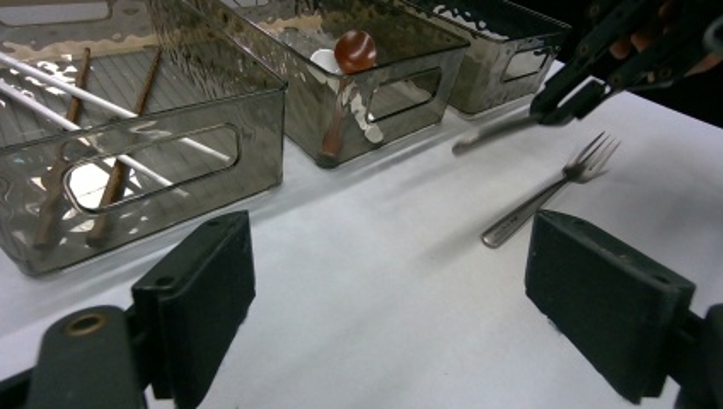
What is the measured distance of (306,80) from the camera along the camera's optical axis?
0.250 metres

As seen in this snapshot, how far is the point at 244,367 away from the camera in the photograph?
0.170m

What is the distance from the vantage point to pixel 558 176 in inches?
12.85

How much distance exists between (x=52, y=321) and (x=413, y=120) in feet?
0.900

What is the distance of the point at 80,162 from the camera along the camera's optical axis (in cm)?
16.4

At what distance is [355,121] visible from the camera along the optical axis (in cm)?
26.7

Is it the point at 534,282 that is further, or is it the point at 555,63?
the point at 555,63

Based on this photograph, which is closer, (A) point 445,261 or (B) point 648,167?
(A) point 445,261

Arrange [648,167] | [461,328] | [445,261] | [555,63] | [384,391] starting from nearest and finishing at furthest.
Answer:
1. [384,391]
2. [461,328]
3. [445,261]
4. [648,167]
5. [555,63]

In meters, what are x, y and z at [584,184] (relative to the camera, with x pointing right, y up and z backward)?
(0.197, 0.017, -0.322)

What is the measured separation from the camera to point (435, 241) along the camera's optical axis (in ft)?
0.811

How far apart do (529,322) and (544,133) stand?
0.239 m

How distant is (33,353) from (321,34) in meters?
0.435

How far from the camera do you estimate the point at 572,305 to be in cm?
8.0

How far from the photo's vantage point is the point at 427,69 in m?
0.287

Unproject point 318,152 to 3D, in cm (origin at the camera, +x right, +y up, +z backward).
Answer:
(-3.1, 3.8, -27.7)

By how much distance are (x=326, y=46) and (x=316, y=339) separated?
1.234 ft

